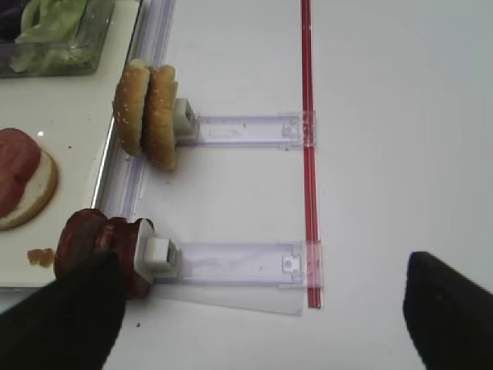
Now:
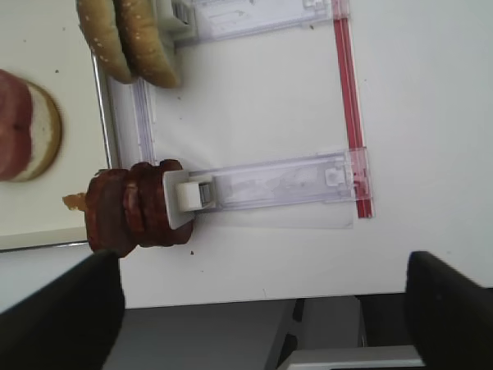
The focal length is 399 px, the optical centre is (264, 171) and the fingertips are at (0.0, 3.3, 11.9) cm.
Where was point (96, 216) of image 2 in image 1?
[71, 237]
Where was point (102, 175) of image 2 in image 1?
[86, 211]
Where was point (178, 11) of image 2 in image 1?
[188, 117]
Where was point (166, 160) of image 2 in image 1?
[143, 219]
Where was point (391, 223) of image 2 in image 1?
[339, 316]
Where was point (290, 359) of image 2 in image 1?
out of view
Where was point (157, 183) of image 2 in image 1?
[132, 229]
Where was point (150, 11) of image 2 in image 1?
[171, 100]
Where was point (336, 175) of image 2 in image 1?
[292, 262]
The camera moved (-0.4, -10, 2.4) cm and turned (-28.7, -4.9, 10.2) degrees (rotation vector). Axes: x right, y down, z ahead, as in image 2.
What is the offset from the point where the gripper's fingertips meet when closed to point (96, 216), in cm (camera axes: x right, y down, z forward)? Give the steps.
Same point in image 1: (71, 237)
Lens distortion: small
With the camera's turn undone = (71, 237) rotated by (28.7, 4.9, -10.2) degrees = (104, 65)
Disparity in y = 65 − 216 = -151 px
Pixels from centre = 65 − 171 = -106 px
Depth = (focal length × move down − pixels from centre × move ahead) / disparity = (399 × (-10) − (-106) × 2.4) / (-151) = (-3990 − (-254.4)) / (-151) = -3735.6 / (-151) = 24.7 cm
Right of the camera = (x − centre x) × depth / focal length = (96 − 264) × 24.7 / 399 = -10.4 cm
Down from the camera = (y − centre y) × depth / focal length = (216 − 171) × 24.7 / 399 = 2.8 cm
From the fingertips = (right, down, depth) − fingertips = (-10.4, 2.8, 24.7) − (0.0, 3.3, 11.9) = (-10.4, -0.5, 12.8) cm
Would the fingertips close on that exact spot? no
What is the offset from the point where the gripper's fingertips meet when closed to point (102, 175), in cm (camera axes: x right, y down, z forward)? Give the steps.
Same point in image 1: (86, 211)
Lens distortion: small
With the camera's turn undone = (86, 211) rotated by (28.7, 4.9, -10.2) degrees = (109, 35)
Disparity in y = 35 − 175 = -140 px
Pixels from centre = 35 − 171 = -136 px
Depth = (focal length × move down − pixels from centre × move ahead) / disparity = (399 × (-10) − (-136) × 2.4) / (-140) = (-3990 − (-326.4)) / (-140) = -3663.6 / (-140) = 26.2 cm
Right of the camera = (x − centre x) × depth / focal length = (102 − 264) × 26.2 / 399 = -10.6 cm
Down from the camera = (y − centre y) × depth / focal length = (175 − 171) × 26.2 / 399 = 0.3 cm
From the fingertips = (right, down, depth) − fingertips = (-10.6, 0.3, 26.2) − (0.0, 3.3, 11.9) = (-10.6, -3.0, 14.3) cm
Would the fingertips close on that exact spot? no
